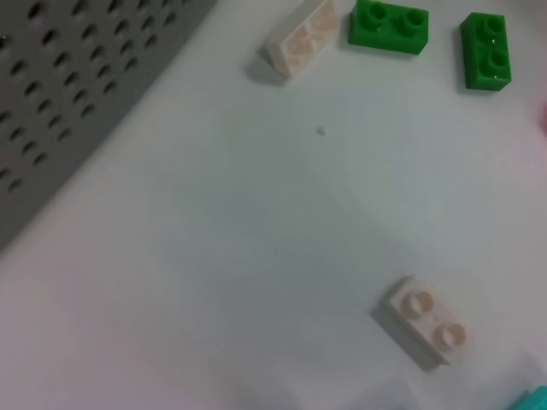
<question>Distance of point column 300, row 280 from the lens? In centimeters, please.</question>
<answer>It's about 19.7 centimeters away.</answer>
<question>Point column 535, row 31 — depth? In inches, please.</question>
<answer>Looks like 9.3 inches.</answer>
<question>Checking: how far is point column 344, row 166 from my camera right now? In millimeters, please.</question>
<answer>About 210 millimeters.</answer>
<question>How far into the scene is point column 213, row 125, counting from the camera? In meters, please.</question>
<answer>It's about 0.207 meters away.</answer>
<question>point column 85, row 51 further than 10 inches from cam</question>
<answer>no</answer>
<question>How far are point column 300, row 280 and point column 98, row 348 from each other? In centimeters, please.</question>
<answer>Somewhere around 7.6 centimeters.</answer>
